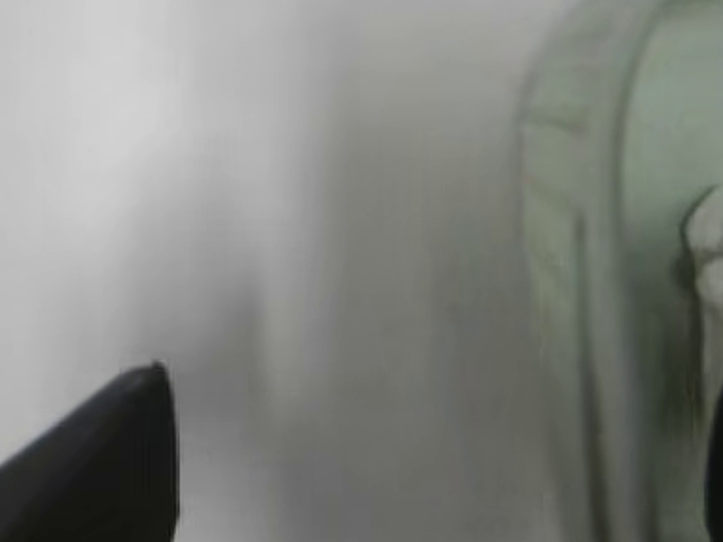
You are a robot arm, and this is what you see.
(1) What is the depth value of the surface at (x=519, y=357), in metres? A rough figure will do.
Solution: 0.20
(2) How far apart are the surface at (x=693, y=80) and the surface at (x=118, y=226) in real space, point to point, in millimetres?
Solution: 124
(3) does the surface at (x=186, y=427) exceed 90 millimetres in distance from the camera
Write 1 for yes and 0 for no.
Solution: 1
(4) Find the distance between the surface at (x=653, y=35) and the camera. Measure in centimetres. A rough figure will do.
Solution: 19
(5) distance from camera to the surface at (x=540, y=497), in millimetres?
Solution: 210
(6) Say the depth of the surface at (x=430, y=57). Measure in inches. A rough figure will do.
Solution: 7
